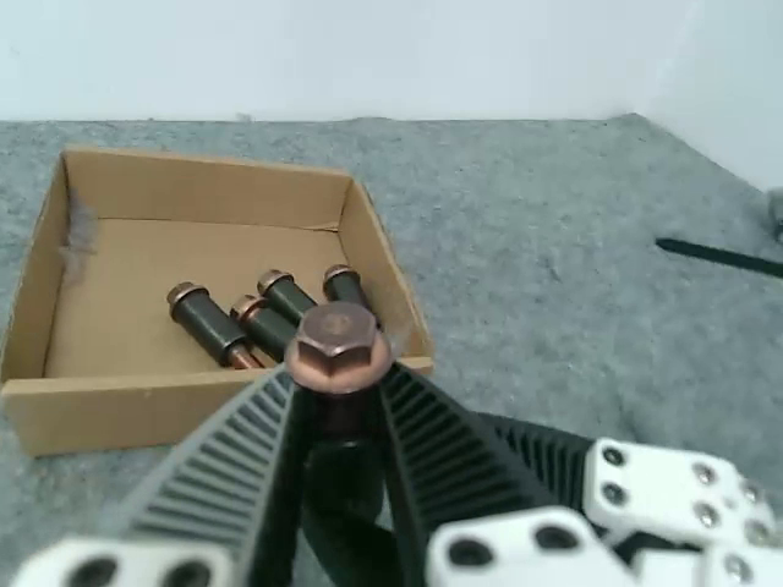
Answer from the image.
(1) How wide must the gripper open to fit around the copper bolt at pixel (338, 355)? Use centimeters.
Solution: 2.1 cm.
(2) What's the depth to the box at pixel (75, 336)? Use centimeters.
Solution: 31.5 cm.
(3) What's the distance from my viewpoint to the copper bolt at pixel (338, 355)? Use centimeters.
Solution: 11.2 cm.
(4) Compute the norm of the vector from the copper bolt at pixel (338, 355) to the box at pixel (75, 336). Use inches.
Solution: 10.3 in.
